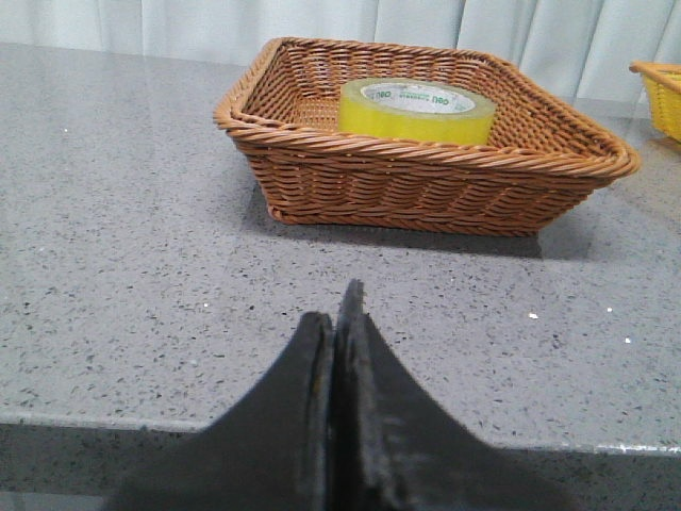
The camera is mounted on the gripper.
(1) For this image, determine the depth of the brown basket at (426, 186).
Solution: 29.7 cm
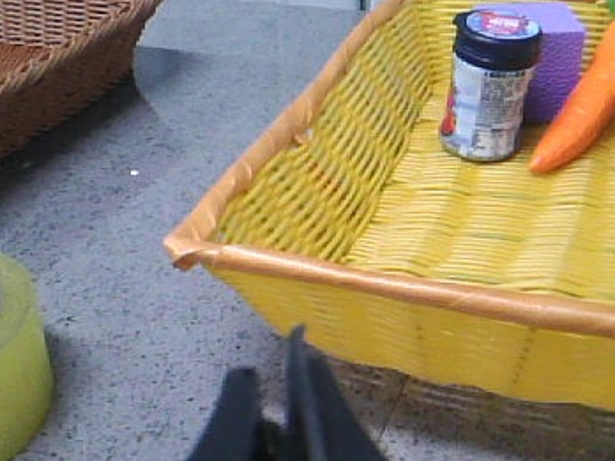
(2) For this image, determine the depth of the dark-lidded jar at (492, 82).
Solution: 48.9 cm
